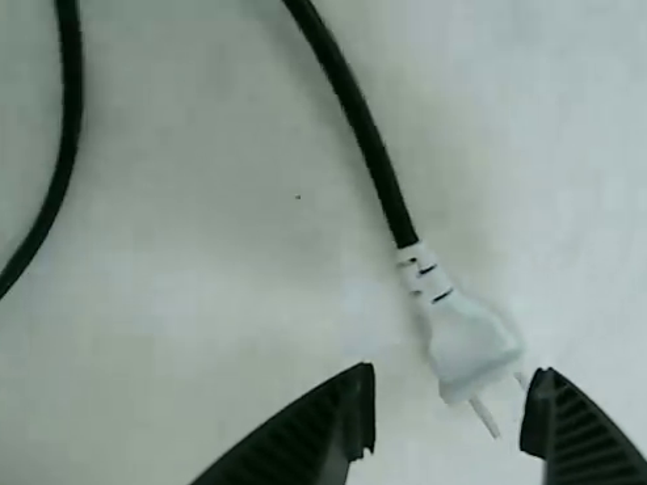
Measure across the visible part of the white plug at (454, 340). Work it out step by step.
True size: about 2.0 cm
Edges: (428, 349), (504, 324)
Size in the image = sqrt((504 - 428)^2 + (349 - 324)^2) = 80 px
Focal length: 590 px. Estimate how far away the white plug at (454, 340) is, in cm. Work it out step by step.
Distance = focal length * true size / size in the image = 590 * 2.0 / 80 = 14.8 cm
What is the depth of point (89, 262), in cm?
14.1
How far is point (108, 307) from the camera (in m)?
0.146
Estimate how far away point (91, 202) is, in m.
0.135
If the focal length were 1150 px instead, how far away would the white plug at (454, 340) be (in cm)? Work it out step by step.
Distance = focal length * true size / size in the image = 1150 * 2.0 / 80 = 28.8 cm
